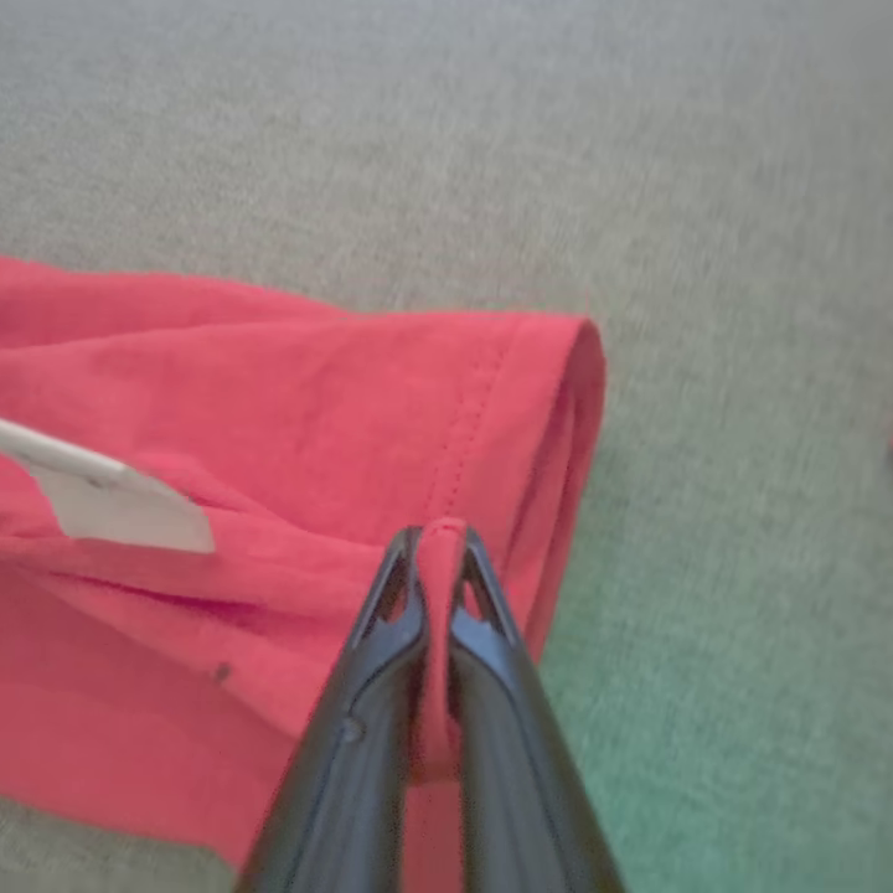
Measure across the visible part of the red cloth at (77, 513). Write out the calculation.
Actual size: about 12.9 cm
Opposite edges: (28, 802), (118, 276)
Size in pixels = sqrt((118 - 28)^2 + (802 - 276)^2) = 534 px
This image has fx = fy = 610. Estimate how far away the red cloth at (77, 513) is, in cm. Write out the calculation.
Distance from the camera = focal length * actual size / size in pixels = 610 * 12.9 / 534 = 14.7 cm
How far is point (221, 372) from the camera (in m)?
0.137
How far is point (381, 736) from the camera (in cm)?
6.8
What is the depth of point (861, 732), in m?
0.120
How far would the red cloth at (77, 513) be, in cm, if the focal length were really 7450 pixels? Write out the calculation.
Distance from the camera = focal length * actual size / size in pixels = 7450 * 12.9 / 534 = 180.0 cm
